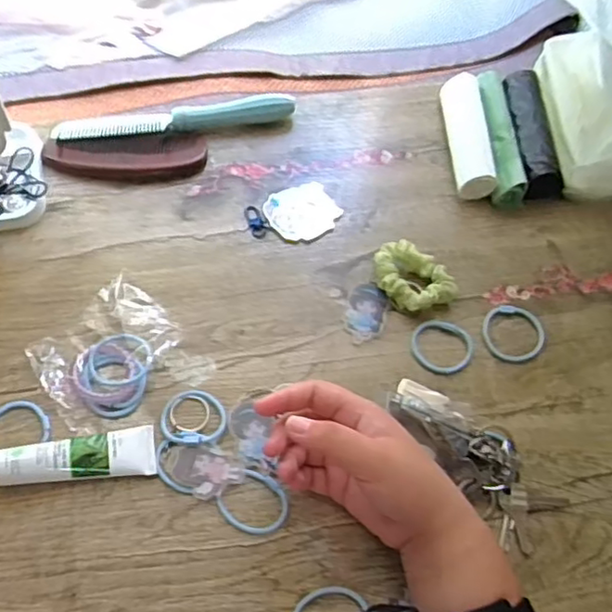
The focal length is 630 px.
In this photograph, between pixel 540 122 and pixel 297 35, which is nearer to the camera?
pixel 540 122

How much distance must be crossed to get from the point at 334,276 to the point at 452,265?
10.2cm

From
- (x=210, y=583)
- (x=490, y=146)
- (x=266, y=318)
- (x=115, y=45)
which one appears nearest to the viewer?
(x=210, y=583)

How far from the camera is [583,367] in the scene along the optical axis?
520 mm

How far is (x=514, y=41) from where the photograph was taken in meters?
0.988

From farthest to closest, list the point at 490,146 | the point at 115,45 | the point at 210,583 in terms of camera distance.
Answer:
the point at 115,45, the point at 490,146, the point at 210,583

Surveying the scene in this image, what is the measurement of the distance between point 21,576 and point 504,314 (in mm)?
417

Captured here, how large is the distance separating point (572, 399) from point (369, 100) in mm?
339

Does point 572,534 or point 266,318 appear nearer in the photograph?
point 572,534

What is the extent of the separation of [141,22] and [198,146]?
0.391 m

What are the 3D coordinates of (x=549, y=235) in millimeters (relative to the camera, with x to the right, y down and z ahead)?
(211, -58, 581)

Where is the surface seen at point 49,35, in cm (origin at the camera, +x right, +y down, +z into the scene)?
(-34.4, -35.3, 85.6)

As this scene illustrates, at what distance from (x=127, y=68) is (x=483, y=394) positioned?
626mm

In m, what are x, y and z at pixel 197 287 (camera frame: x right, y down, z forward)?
(-0.093, -0.013, 0.526)

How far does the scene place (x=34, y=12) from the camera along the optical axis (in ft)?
2.839

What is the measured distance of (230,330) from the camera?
0.505m

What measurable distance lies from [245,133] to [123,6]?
412 millimetres

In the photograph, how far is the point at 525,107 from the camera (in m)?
0.613

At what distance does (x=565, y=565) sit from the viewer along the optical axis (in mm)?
433

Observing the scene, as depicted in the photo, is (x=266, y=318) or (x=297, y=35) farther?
(x=297, y=35)

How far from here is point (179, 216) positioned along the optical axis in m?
0.559

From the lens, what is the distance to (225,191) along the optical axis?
577mm

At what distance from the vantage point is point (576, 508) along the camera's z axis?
0.454m
